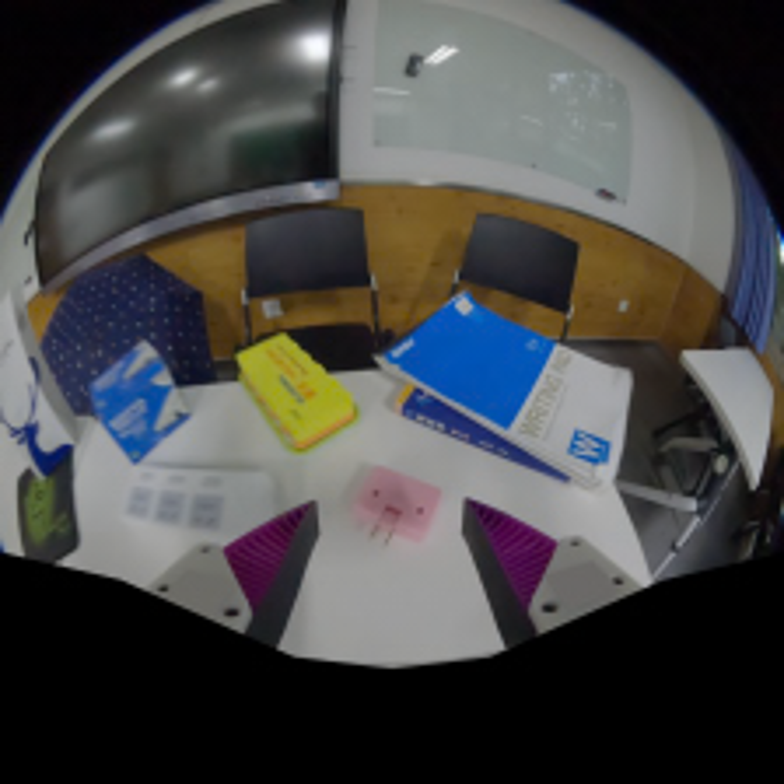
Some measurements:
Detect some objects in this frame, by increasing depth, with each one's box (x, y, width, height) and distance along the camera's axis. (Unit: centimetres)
1. white folding table: [63, 371, 588, 294], 20.0 cm
2. white power strip: [122, 466, 158, 66], 22.2 cm
3. pink plug adapter: [354, 466, 87, 76], 24.4 cm
4. blue and white book: [374, 294, 260, 192], 33.1 cm
5. dark blue book: [396, 385, 174, 98], 33.7 cm
6. black chair: [242, 206, 143, 165], 94.4 cm
7. black chair: [452, 214, 126, 129], 99.3 cm

